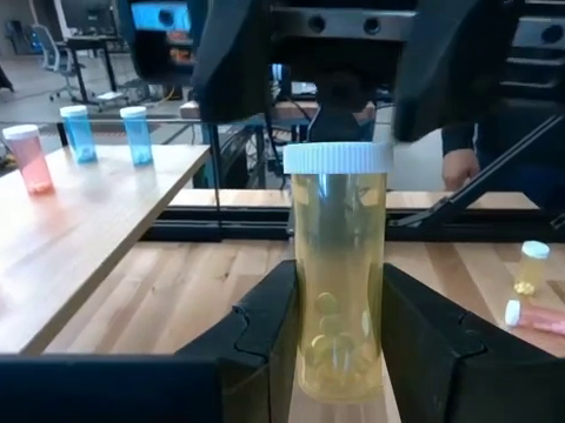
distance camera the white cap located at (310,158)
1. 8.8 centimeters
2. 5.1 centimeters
1
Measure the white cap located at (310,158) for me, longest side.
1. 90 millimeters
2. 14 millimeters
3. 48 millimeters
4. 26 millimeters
4
